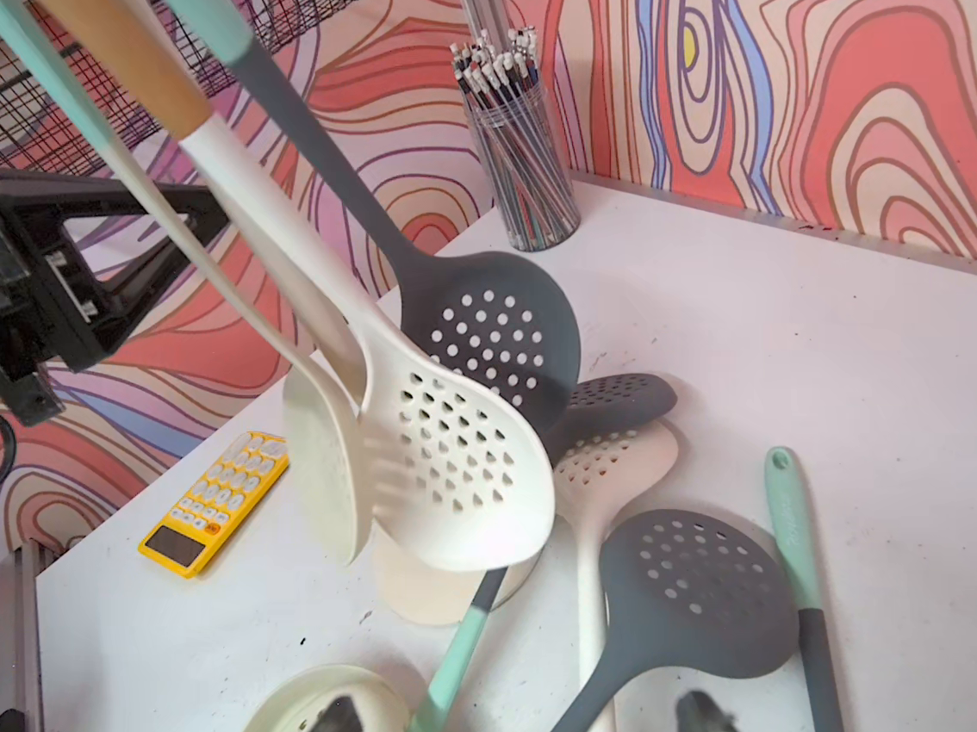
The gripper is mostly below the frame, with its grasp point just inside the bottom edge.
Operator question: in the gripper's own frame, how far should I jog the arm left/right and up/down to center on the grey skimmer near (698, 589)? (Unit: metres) right: 0.091m and down: 0.125m
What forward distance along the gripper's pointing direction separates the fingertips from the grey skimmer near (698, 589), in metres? 0.161m
